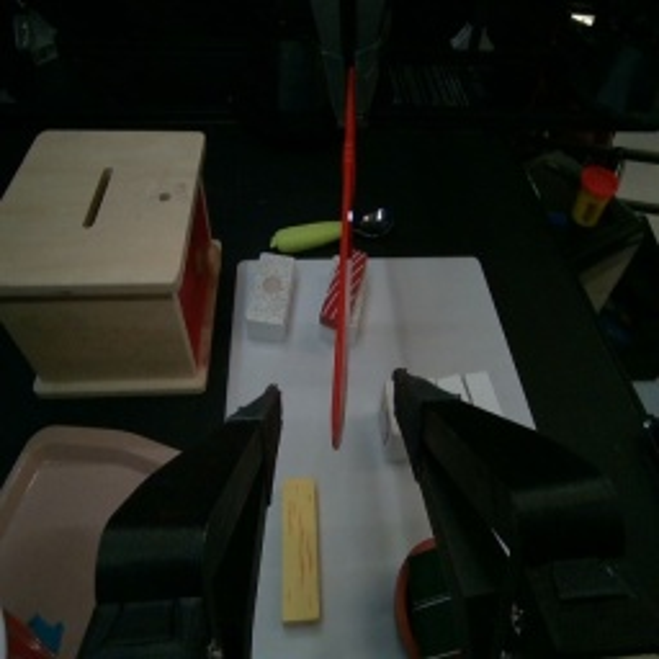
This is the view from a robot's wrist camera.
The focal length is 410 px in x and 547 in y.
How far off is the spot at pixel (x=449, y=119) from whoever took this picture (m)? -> 0.592 meters
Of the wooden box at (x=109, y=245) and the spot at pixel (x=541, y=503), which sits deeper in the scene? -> the wooden box at (x=109, y=245)
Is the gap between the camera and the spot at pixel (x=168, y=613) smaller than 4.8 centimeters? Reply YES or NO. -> NO
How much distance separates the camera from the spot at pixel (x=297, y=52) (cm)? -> 51.6 centimeters
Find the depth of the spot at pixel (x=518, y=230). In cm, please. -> 49.0 centimeters
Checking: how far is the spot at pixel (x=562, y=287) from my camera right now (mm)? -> 447 millimeters
